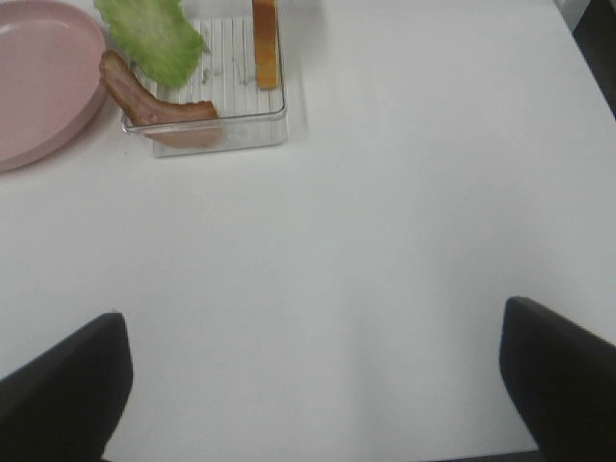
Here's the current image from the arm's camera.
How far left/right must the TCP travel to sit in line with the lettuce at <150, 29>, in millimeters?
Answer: 131 mm to the left.
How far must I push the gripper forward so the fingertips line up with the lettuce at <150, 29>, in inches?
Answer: Something like 14.0 in.
